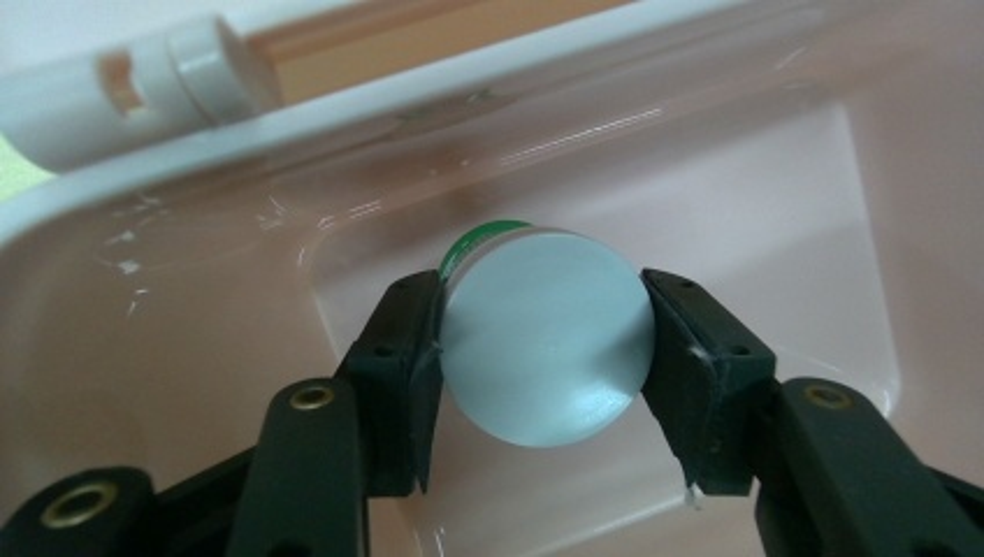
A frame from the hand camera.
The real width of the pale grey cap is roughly 3.8 centimeters.
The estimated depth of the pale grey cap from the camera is 9.0 centimeters.
